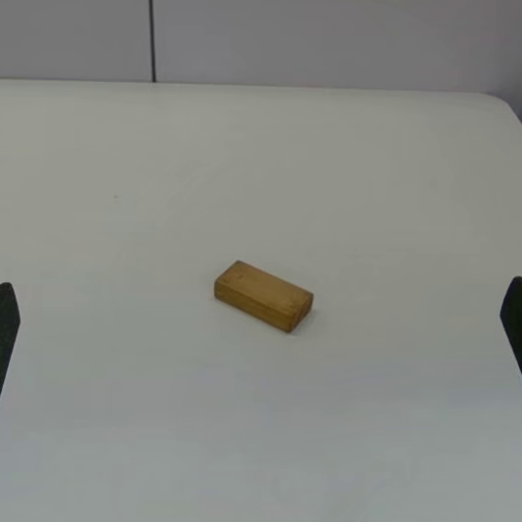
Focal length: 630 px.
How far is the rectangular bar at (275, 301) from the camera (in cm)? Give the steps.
Real size ≈ 6.2 cm
Endpoints: (221, 275), (306, 316)
Size in pixels = √((306 − 221)² + (316 − 275)²) = 94 px
Depth = focal length × real size / size in pixels = 630 × 6.2 / 94 = 41.6 cm
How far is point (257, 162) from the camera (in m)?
0.554
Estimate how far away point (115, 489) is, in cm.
31.6
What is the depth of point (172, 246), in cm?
46.3
